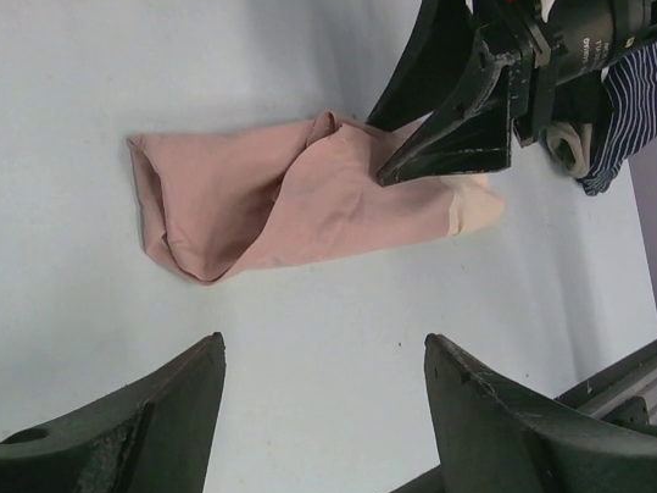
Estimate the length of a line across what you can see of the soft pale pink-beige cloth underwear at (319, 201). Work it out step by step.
True size ≈ 8.6 cm
Opposite edges: (308, 120), (328, 259)
Size in pixels = √((328 - 308)² + (259 - 120)²) = 140 px
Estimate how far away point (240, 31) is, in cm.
27.4
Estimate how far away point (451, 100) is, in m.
0.249
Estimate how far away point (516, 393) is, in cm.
9.5
